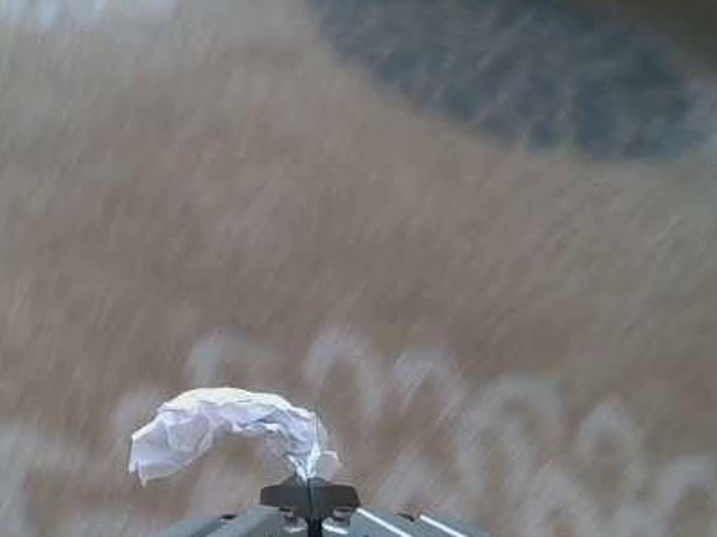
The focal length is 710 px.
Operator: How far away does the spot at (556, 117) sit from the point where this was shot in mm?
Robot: approximately 583 millimetres
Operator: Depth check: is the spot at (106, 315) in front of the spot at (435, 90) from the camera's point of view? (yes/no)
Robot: yes
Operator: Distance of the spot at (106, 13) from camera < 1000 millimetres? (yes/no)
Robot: yes
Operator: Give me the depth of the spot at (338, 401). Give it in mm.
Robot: approximately 307 millimetres
